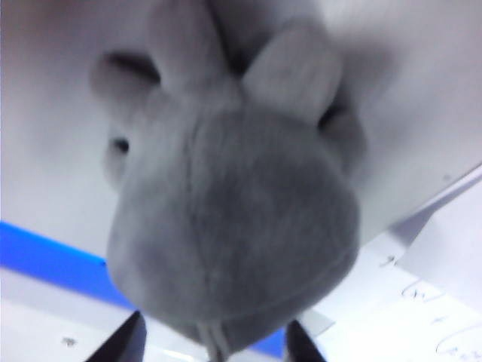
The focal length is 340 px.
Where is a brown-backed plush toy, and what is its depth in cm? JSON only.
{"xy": [233, 234], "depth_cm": 6.9}
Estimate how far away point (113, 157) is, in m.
0.111
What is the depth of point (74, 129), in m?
0.115
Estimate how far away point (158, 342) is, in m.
0.196
